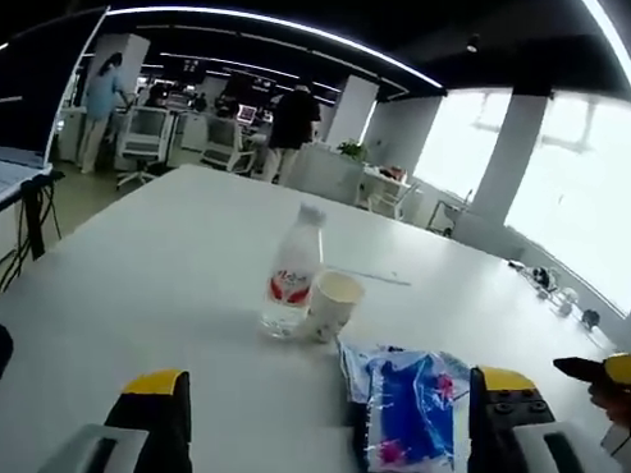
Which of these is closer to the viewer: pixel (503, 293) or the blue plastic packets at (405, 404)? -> blue plastic packets at (405, 404)
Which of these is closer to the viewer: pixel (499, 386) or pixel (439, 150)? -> pixel (499, 386)
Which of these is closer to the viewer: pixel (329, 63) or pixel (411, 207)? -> pixel (411, 207)
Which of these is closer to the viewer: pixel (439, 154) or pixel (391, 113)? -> pixel (439, 154)
